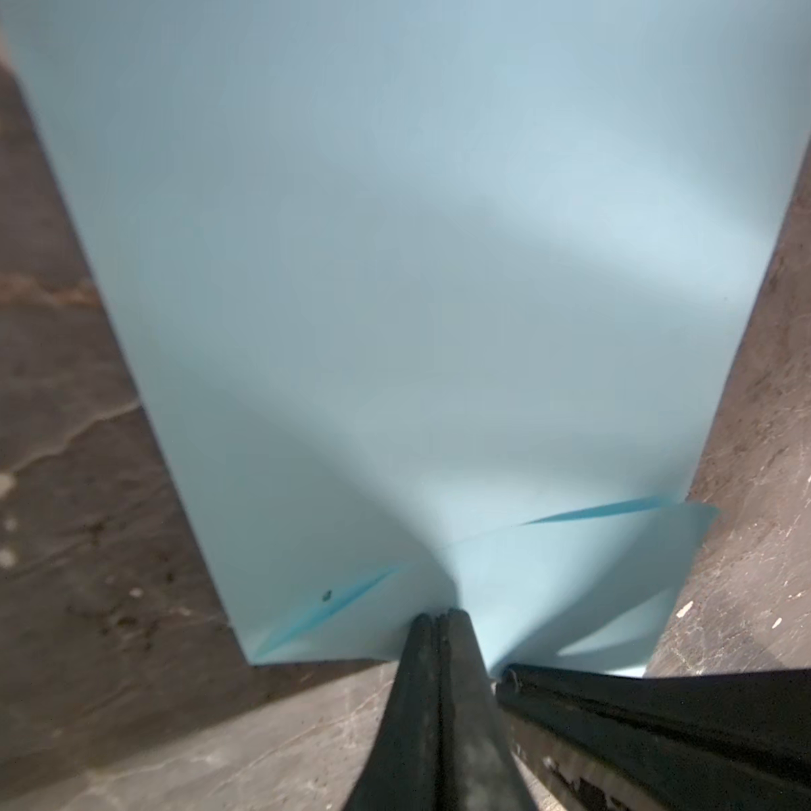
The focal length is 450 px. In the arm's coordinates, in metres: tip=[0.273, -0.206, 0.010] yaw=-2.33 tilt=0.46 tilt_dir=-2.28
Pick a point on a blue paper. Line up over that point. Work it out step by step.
Blue paper: at (426, 221)
Spot straight below the gripper: (429, 630)
Error right in the image: about 0.000 m
Error up in the image: about 0.079 m
Image right, in the arm's axes = (cos(yaw), sin(yaw)) = (cos(-2.33), sin(-2.33)) = (-0.688, -0.725)
Image up, in the arm's axes = (-sin(yaw), cos(yaw)) = (0.725, -0.688)
Move = error right * image right + error up * image up = 0.000 * (-0.688, -0.725) + 0.079 * (0.725, -0.688) = (0.057, -0.054) m
Goal = tip + move = (0.273, -0.206) + (0.057, -0.054) = (0.330, -0.260) m
Length of the move = sqrt(0.057^2 + (-0.054)^2) = 0.079 m
Lined up already (within 0.02 m)? 0.079 >= 0.02, so no
